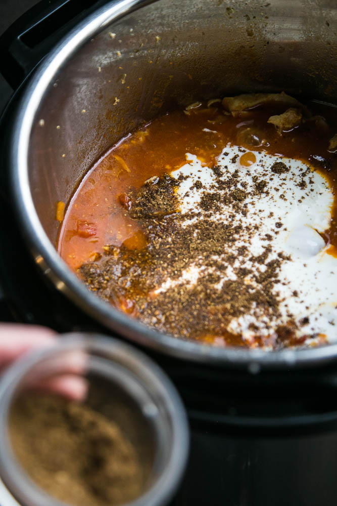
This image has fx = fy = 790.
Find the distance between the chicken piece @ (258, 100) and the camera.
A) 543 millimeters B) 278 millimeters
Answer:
A) 543 millimeters
